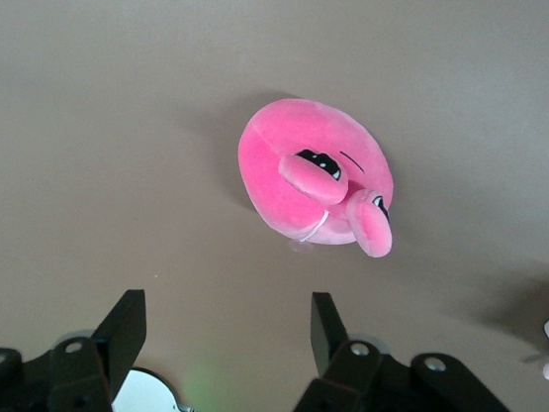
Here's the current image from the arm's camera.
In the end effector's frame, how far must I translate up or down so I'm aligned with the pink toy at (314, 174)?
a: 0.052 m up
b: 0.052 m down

a

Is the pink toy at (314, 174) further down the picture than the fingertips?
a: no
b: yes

a

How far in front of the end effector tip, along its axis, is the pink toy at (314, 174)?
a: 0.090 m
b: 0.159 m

b

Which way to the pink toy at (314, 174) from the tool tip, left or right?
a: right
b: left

a

